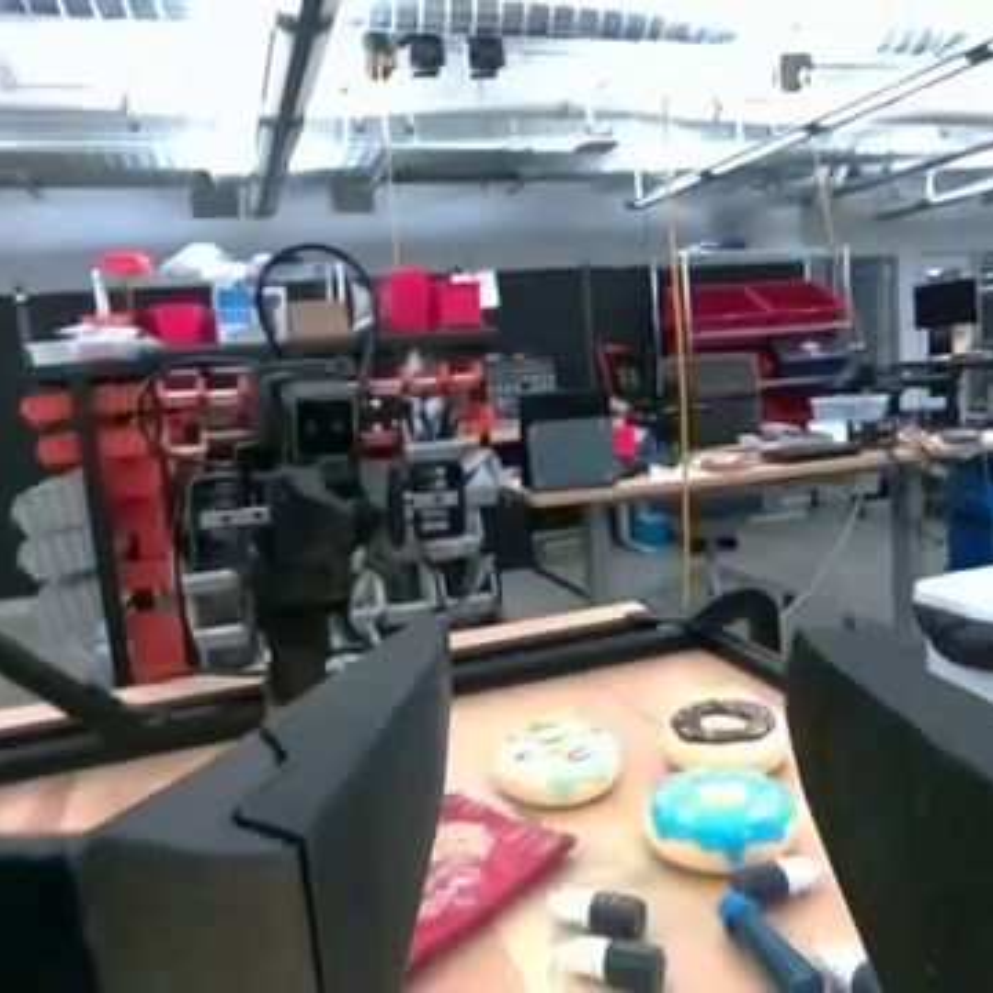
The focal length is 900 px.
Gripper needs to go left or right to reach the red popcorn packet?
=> Left.
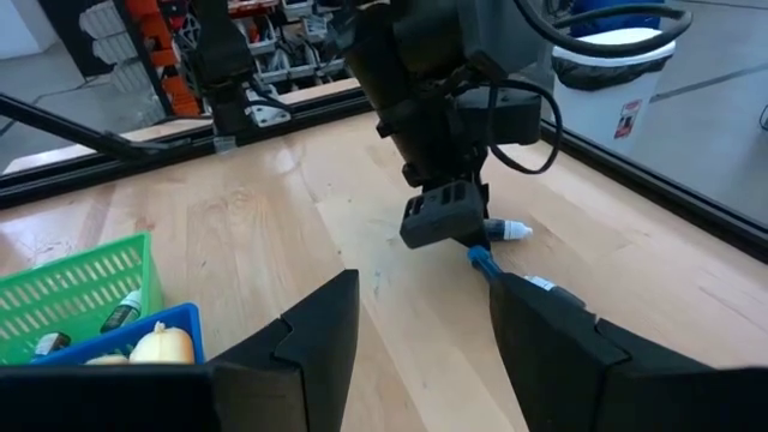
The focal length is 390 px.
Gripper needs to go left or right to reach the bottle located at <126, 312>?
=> Left.
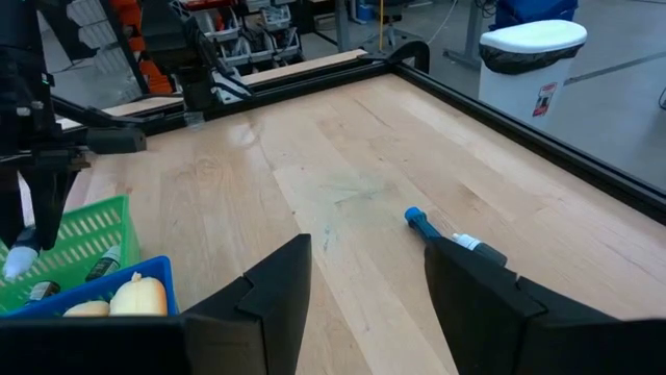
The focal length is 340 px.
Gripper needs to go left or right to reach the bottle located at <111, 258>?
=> Left.
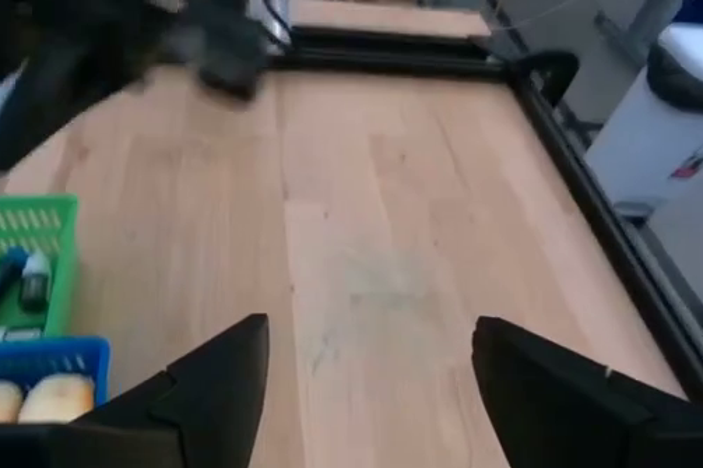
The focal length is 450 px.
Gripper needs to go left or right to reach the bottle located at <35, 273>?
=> Left.
